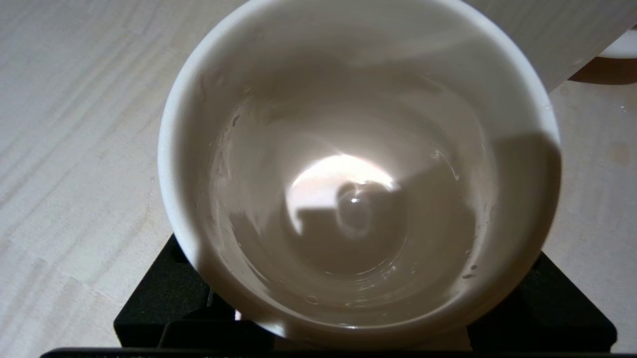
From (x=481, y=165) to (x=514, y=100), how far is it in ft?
0.061

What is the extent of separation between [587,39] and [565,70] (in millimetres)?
17

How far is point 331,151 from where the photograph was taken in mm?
124

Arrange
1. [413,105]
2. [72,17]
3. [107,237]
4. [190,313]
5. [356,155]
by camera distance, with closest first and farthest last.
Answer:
[190,313], [413,105], [356,155], [107,237], [72,17]

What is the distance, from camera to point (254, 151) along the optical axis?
0.097 meters

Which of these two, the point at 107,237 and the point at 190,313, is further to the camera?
the point at 107,237

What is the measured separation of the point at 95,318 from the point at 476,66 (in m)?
0.180

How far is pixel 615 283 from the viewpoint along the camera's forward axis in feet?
0.447

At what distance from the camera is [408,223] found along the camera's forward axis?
0.403ft

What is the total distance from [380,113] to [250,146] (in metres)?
0.042

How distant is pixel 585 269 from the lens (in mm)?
139

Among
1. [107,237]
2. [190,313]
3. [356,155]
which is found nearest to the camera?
[190,313]

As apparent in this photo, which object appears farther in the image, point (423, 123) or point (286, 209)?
point (286, 209)

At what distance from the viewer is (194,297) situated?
68 millimetres

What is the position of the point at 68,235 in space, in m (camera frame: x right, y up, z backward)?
(-0.125, -0.027, -0.157)

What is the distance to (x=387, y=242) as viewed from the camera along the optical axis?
0.406 feet

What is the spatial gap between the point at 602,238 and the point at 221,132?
168 mm

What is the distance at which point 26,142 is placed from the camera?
6.86 inches

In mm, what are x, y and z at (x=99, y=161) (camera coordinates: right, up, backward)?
(-117, 10, -169)

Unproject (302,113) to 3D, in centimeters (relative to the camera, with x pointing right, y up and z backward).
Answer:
(-0.6, 2.1, -10.1)

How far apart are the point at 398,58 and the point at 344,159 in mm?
50

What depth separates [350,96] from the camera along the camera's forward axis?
9.8 cm
